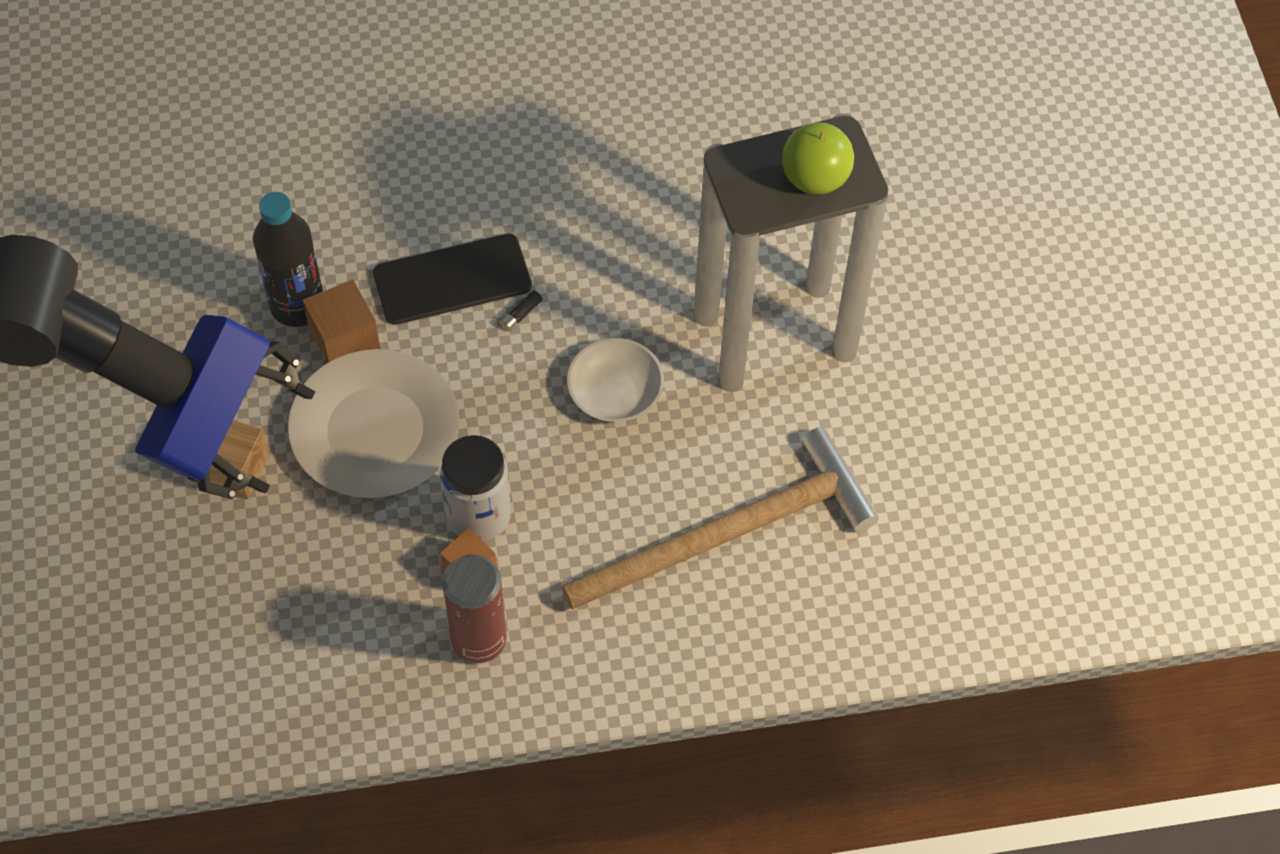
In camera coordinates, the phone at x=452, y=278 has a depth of 2.25 m.
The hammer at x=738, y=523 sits 2.10 m from the camera.
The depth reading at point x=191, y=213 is 2.29 m.
